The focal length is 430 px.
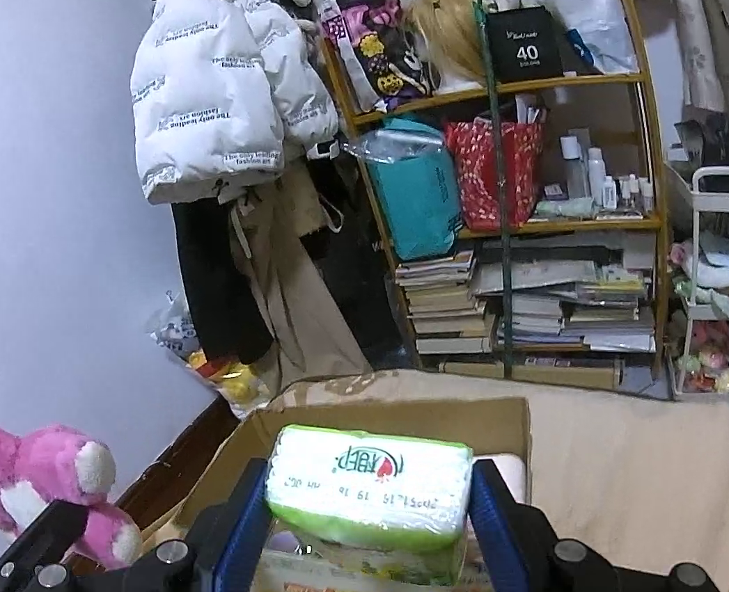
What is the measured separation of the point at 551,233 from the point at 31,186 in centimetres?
130.5

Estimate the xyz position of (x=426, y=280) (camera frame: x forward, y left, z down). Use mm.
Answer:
(1056, -152, -41)

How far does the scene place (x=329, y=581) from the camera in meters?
0.219

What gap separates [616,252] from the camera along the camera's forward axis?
3.034 feet

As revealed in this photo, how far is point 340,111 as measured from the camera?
3.087ft

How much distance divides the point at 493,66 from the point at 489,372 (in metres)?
0.768

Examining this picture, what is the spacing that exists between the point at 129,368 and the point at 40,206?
20.50 inches

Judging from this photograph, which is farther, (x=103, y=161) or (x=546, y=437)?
(x=103, y=161)

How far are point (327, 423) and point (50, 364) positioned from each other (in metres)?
0.936

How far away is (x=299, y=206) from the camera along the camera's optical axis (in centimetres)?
106.8

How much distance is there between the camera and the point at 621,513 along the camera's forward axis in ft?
0.901

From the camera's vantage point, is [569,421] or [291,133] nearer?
[569,421]

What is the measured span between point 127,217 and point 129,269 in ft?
0.493

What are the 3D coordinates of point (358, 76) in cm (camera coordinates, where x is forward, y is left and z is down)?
(88.6, 1.4, -50.3)

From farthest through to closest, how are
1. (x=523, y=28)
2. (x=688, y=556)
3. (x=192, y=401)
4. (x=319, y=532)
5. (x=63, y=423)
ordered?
(x=192, y=401) → (x=63, y=423) → (x=523, y=28) → (x=688, y=556) → (x=319, y=532)

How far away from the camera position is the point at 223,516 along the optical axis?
0.086 meters

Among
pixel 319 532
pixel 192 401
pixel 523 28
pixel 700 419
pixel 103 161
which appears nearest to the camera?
pixel 319 532

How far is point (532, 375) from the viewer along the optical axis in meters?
1.077

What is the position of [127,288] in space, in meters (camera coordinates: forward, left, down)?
(1.073, 0.658, -0.041)

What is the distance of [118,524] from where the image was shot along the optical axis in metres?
0.135

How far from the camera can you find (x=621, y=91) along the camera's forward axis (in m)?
0.870

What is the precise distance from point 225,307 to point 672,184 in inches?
43.08

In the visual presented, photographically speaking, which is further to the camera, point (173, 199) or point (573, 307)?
point (573, 307)
